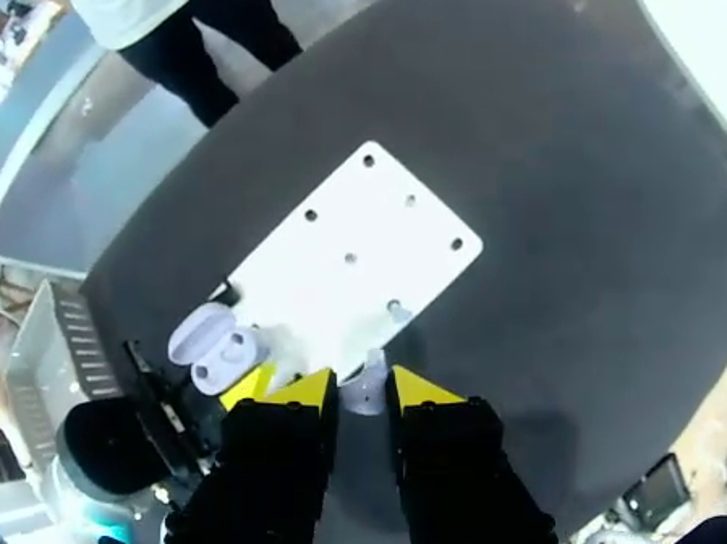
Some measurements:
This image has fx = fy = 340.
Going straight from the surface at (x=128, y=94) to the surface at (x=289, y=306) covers 1.987 metres.
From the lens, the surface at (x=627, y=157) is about 0.279 metres away.
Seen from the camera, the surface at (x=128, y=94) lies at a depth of 1.435 metres.
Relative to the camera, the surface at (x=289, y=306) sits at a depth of 0.334 metres.
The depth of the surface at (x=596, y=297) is 0.276 metres.
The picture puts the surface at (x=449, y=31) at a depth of 0.340 metres.
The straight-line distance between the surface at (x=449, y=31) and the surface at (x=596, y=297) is 0.353 metres.
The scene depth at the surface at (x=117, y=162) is 1.341 metres.
